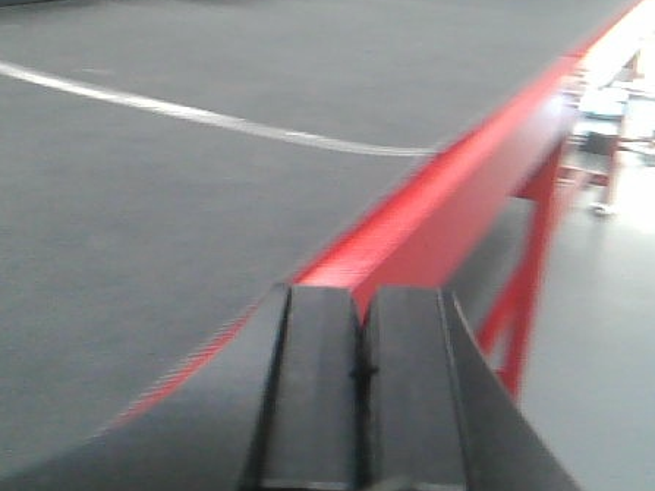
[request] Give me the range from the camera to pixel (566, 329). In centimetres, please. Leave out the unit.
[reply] 181.3
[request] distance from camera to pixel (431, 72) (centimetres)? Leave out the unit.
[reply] 93.4
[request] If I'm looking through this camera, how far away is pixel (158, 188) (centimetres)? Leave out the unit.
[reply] 54.0
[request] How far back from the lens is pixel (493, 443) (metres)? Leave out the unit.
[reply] 0.084
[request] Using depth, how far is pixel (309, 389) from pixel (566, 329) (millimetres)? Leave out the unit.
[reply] 1828
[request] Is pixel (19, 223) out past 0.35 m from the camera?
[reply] yes
